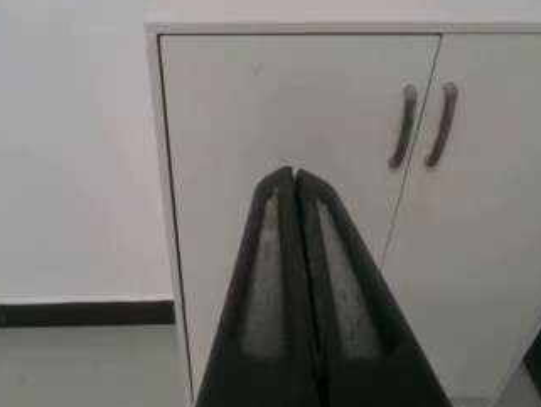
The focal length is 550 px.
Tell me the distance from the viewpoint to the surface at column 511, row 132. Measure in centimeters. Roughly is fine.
about 64 centimeters
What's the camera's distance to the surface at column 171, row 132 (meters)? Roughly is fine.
about 0.58 meters
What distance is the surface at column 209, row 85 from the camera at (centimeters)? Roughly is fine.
about 56 centimeters
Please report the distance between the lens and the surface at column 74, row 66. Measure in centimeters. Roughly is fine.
about 86 centimeters
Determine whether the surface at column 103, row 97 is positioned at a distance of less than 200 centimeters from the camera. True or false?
true
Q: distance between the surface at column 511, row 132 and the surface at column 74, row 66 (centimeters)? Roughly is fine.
about 64 centimeters
